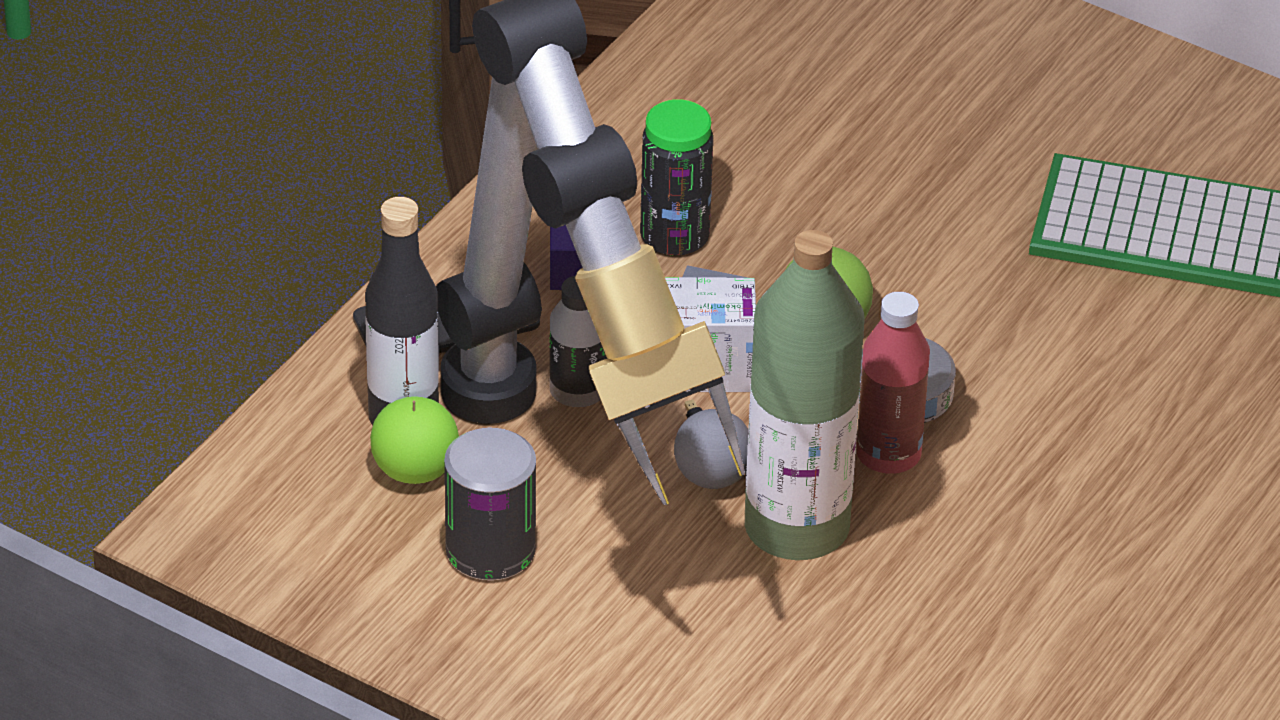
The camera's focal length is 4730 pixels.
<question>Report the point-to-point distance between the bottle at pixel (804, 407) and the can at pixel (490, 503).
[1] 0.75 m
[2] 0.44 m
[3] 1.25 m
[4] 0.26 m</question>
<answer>4</answer>
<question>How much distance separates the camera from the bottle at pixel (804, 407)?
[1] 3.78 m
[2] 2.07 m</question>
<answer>1</answer>
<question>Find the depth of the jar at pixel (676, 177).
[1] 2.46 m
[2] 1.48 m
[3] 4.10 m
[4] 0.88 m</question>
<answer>3</answer>
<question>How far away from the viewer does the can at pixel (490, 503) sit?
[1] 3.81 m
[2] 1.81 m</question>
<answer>1</answer>
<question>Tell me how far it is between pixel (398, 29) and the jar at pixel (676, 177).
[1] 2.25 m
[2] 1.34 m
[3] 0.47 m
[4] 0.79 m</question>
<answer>2</answer>
